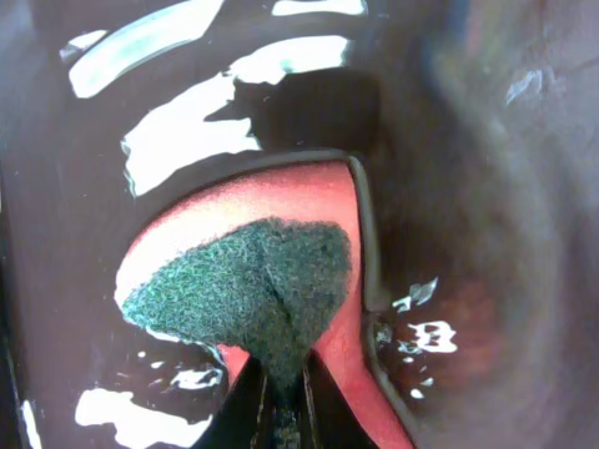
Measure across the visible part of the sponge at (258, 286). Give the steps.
Real span ≈ 3.3 cm
Endpoints: (189, 249), (328, 324)
Apparent span = √((328 - 189)² + (324 - 249)²) = 158 px
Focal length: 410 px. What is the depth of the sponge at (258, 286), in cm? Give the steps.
Depth = focal length × real span / apparent span = 410 × 3.3 / 158 = 8.6 cm
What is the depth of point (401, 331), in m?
0.102
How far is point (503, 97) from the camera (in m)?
0.089
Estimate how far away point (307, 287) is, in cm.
8.3
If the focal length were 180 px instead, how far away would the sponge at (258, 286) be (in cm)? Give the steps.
Depth = focal length × real span / apparent span = 180 × 3.3 / 158 = 3.8 cm
